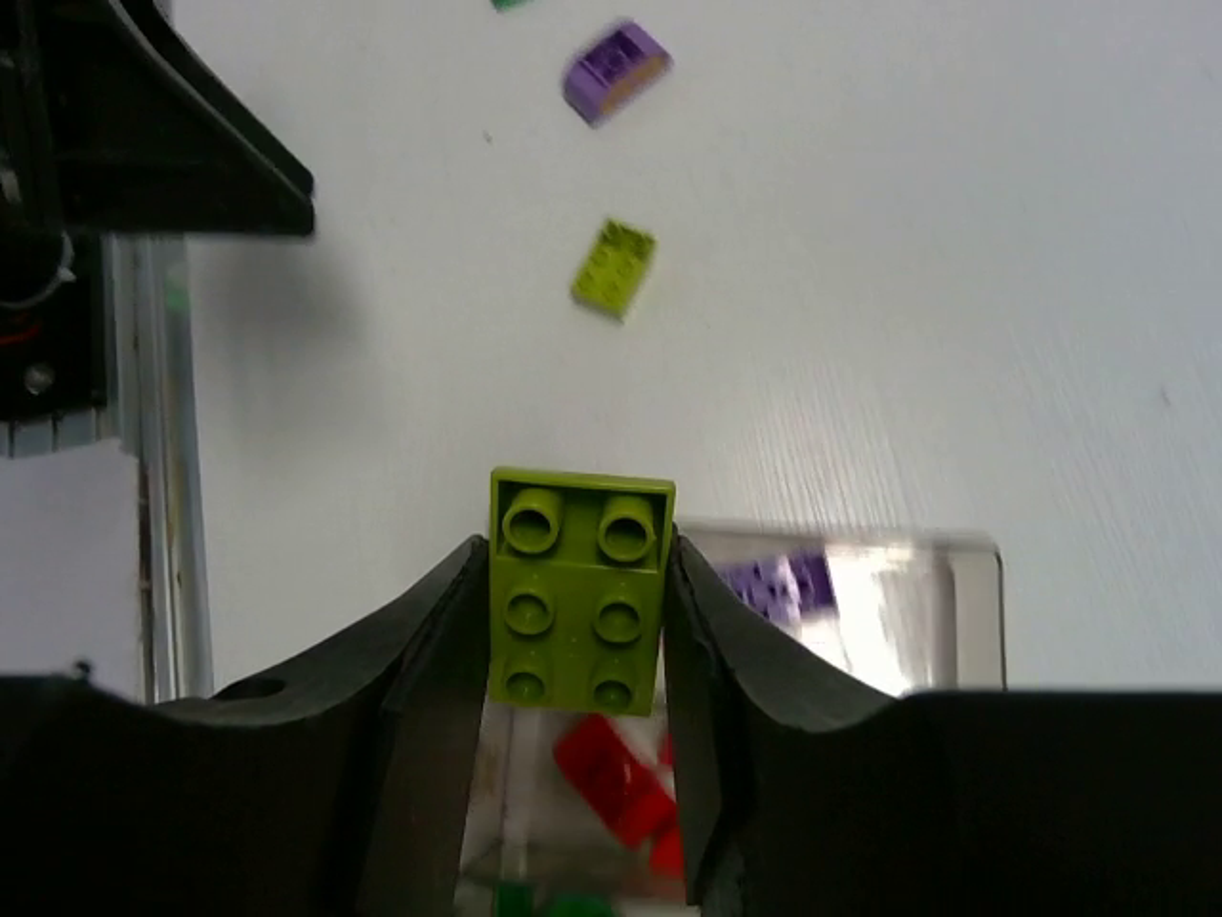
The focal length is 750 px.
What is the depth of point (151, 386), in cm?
46.4
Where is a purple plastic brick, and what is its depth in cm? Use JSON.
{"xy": [625, 58], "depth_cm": 44.2}
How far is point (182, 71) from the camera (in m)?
0.293
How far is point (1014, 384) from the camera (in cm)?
39.0
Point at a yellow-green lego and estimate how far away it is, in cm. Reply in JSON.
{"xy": [579, 539], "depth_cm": 13.3}
